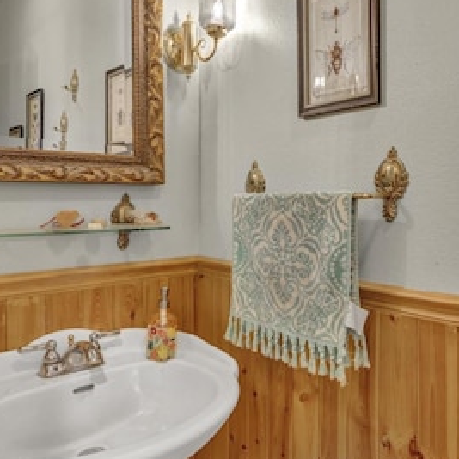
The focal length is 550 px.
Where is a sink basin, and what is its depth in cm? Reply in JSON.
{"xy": [74, 425], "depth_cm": 107.3}
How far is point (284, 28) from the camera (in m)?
1.194
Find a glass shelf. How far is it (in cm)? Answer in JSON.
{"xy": [16, 234], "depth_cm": 106.7}
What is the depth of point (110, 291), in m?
1.236
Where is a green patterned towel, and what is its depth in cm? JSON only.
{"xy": [298, 281], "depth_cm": 103.7}
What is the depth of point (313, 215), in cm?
101.9
